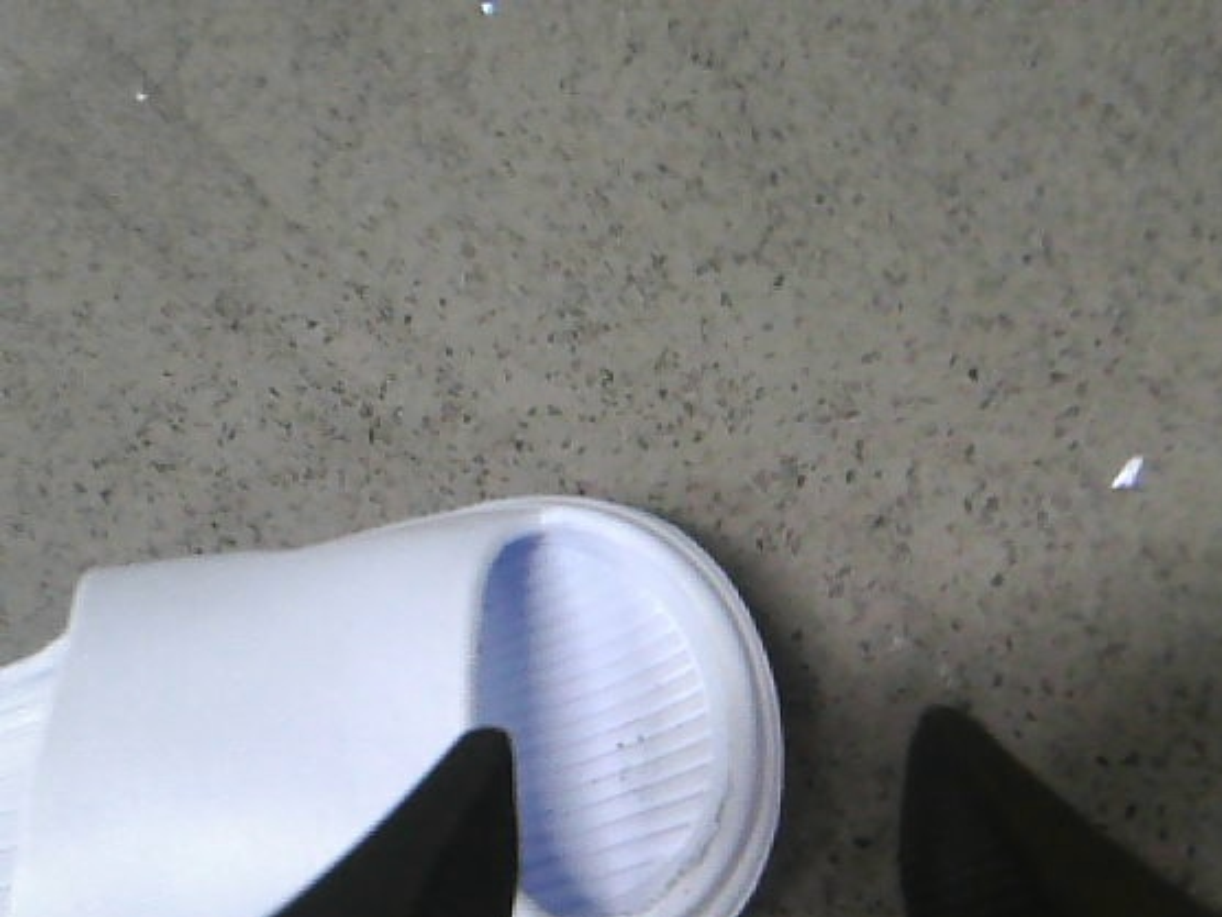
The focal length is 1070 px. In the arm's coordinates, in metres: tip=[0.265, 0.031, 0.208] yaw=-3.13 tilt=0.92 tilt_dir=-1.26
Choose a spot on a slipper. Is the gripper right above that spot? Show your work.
Slipper: at (231, 713)
Where the gripper would land: (898, 906)
Error right in the image: about -0.102 m
Error up in the image: about 0.034 m
Image right, in the arm's axes = (cos(yaw), sin(yaw)) = (cos(-3.13), sin(-3.13)) = (-1.000, -0.012)
Image up, in the arm's axes = (-sin(yaw), cos(yaw)) = (0.012, -1.000)
Move = error right * image right + error up * image up = -0.102 * (-1.000, -0.012) + 0.034 * (0.012, -1.000) = (0.102, -0.033) m
New position = tip + move = (0.265, 0.031) + (0.102, -0.033) = (0.367, -0.002) m
Distance to move = sqrt(0.102^2 + (-0.033)^2) = 0.107 m
Lined up (within 0.02 m)? 0.107 >= 0.02, so no
